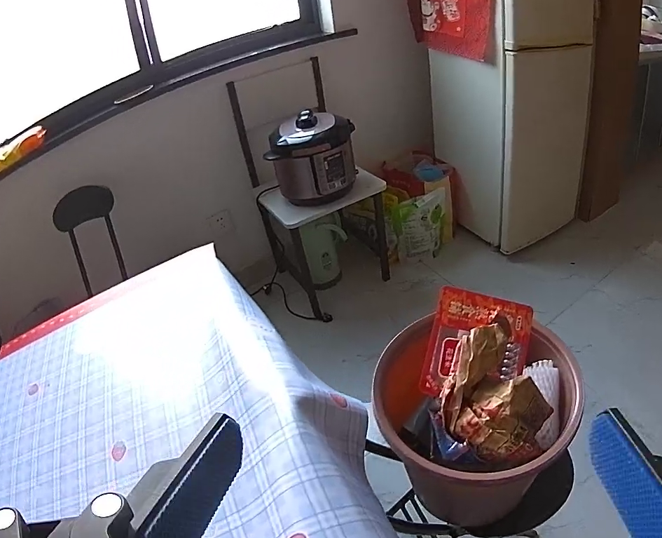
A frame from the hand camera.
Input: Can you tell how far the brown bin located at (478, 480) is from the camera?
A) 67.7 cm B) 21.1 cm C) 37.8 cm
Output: C
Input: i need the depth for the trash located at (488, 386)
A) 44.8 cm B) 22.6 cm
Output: A
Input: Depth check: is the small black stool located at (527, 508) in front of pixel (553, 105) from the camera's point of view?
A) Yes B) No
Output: A
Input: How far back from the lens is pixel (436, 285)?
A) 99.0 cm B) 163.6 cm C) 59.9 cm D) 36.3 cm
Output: B
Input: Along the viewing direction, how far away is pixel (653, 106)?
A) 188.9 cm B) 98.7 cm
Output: A
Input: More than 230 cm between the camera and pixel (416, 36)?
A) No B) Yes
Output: A
